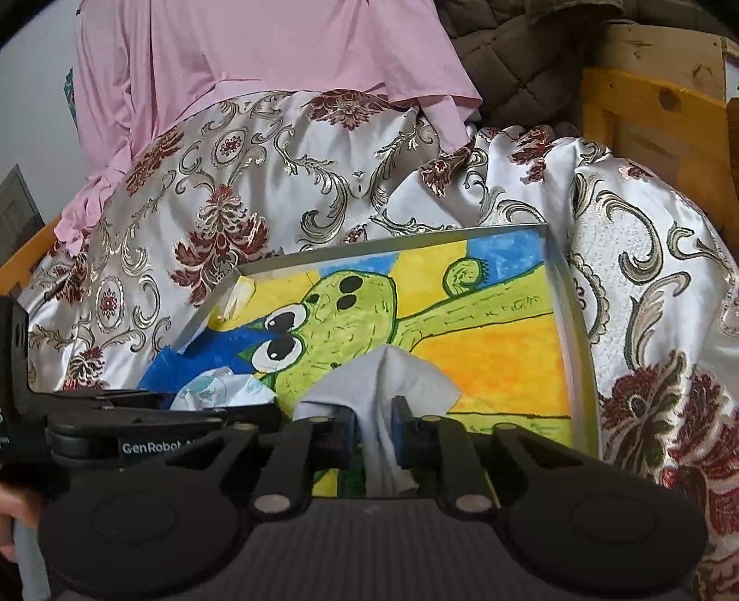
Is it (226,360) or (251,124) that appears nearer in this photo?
(226,360)

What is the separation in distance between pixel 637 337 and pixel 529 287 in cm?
10.4

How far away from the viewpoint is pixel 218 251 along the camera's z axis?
16.27 inches

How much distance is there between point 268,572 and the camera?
3.8 cm

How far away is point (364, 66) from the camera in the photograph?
0.600 meters

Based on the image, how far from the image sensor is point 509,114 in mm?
402

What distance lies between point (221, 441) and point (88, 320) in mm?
501

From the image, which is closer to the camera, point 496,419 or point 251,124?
point 496,419

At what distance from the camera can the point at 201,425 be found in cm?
13.3

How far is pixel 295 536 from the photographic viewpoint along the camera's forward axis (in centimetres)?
4.7

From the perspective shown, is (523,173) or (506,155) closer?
(523,173)

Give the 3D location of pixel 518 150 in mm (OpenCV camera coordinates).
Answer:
(159, -187, 316)

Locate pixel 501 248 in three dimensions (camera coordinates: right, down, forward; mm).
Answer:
(110, -63, 276)

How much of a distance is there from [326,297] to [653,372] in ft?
0.920

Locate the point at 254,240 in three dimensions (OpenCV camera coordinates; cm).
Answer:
(-14.8, -10.1, 40.1)

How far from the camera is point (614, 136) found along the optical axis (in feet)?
0.957

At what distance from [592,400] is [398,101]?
1.581 feet

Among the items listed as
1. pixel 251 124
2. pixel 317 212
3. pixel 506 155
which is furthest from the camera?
pixel 251 124

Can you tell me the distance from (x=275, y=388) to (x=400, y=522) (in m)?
0.230

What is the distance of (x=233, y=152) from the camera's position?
0.420 metres

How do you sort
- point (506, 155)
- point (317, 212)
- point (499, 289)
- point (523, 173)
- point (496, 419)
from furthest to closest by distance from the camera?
point (317, 212) > point (506, 155) > point (523, 173) > point (499, 289) > point (496, 419)

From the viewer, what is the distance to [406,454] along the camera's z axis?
0.090m

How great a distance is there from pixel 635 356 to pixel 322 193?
355 millimetres
